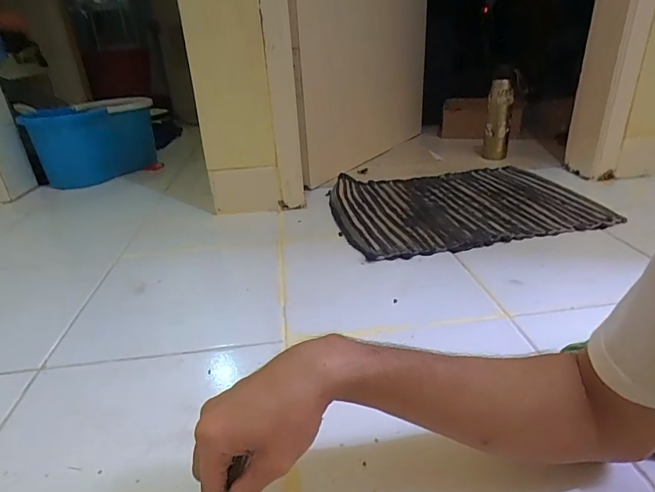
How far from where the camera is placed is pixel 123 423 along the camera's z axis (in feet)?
1.43

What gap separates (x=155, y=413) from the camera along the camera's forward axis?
1.465 ft

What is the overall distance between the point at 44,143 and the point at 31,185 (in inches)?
5.21

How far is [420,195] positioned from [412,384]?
734 mm

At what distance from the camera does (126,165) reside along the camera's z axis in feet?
4.49

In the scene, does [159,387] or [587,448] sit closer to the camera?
[587,448]

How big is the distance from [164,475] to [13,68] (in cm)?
193.3

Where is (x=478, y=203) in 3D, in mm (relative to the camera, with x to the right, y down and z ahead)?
(339, -94, 942)

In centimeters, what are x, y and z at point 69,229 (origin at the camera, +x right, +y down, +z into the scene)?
(-54.3, -3.5, 88.5)

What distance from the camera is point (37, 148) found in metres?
1.20

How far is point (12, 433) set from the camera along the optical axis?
1.396ft

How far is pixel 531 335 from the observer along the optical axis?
560mm

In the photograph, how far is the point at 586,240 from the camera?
2.477ft

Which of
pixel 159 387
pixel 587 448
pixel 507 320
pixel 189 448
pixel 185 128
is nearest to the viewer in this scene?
pixel 587 448

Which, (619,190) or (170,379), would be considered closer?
(170,379)

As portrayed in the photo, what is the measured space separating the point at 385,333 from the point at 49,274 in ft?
2.18

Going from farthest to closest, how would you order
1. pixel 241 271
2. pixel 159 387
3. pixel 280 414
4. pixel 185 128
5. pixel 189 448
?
pixel 185 128
pixel 241 271
pixel 159 387
pixel 189 448
pixel 280 414

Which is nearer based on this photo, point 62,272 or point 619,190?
point 62,272

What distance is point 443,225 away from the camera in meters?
0.84

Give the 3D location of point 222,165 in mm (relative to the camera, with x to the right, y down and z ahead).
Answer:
(-217, -166, 870)

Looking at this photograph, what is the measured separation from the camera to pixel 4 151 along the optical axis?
108.3 cm

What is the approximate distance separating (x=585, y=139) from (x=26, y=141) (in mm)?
1483

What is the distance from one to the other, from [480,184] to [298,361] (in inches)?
34.41
